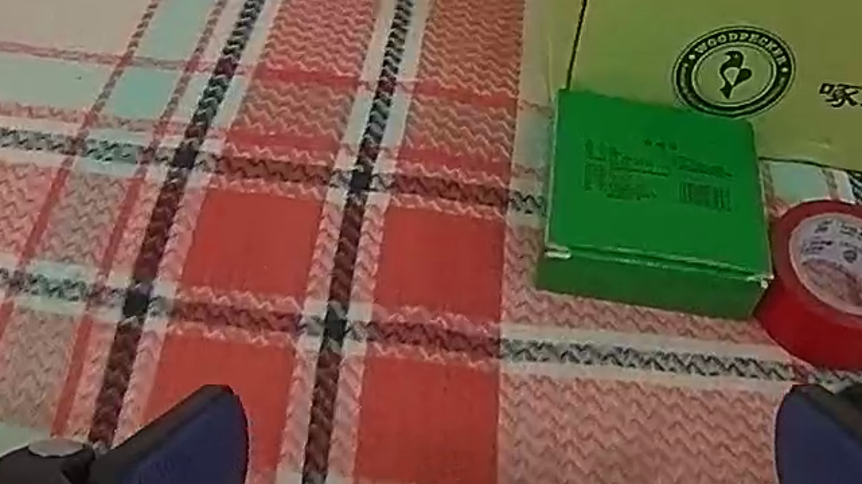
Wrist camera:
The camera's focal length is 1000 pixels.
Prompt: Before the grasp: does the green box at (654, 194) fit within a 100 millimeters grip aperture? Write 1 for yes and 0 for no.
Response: 1

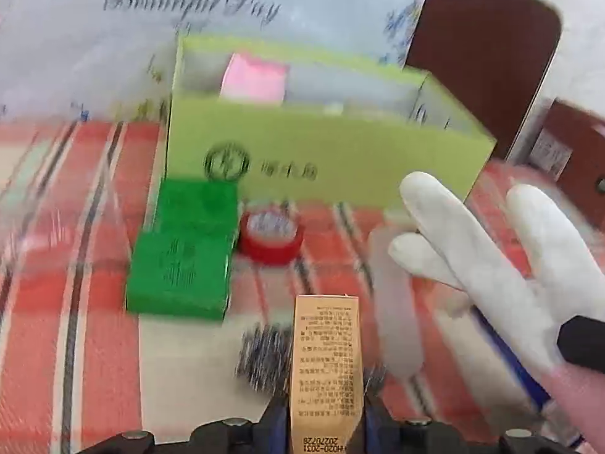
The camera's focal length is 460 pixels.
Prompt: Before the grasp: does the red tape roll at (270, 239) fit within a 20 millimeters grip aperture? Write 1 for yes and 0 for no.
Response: 0

